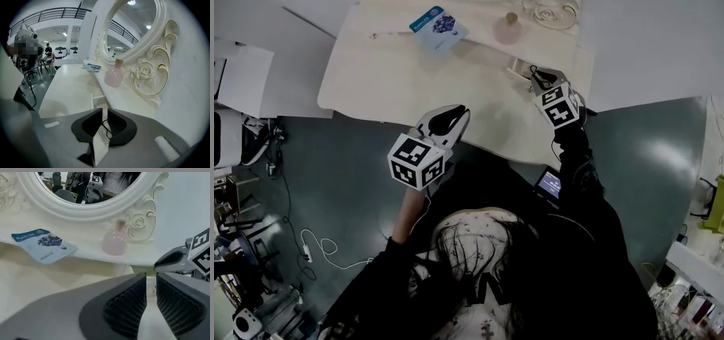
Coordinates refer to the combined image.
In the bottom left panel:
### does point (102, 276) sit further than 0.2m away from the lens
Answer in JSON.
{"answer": true}

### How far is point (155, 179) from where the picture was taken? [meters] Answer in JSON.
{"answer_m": 0.324}

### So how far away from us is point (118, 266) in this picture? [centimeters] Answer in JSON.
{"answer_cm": 41.9}

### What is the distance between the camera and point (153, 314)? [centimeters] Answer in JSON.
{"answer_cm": 30.9}

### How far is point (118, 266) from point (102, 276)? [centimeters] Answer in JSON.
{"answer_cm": 5.9}

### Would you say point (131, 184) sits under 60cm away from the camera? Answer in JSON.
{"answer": true}

